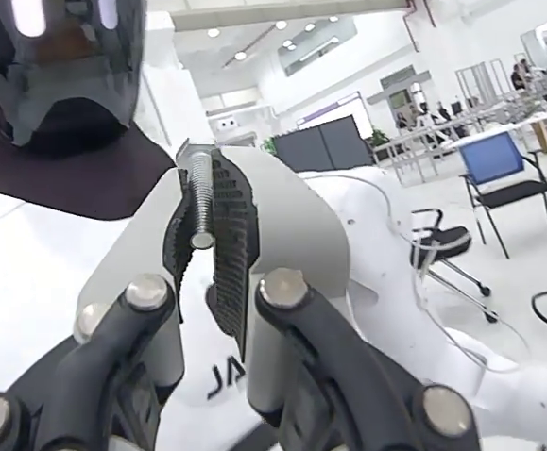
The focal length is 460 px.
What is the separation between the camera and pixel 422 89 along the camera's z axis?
22.762 ft

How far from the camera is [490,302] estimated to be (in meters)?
2.912

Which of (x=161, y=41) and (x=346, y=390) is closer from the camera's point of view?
(x=346, y=390)

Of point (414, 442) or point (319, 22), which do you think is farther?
point (319, 22)

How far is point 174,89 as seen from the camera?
4863 mm

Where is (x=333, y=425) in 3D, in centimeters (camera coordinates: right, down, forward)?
(0.9, 3.2, 7.5)

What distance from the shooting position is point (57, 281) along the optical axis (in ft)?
0.789

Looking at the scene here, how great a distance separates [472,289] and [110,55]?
320.5 centimetres

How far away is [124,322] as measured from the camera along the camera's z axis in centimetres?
8.1

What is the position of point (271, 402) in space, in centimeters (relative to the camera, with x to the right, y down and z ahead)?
(-0.1, 3.6, 9.6)

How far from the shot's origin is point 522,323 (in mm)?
2524

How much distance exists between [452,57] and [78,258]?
7.942 metres

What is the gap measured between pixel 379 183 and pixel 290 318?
35.3cm

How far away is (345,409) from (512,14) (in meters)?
8.168

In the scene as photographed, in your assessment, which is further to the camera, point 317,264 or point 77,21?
point 77,21

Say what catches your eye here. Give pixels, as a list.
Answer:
- short threaded bolt (200,220)

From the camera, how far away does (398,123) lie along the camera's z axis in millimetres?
6434

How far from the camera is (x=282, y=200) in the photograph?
10.7cm
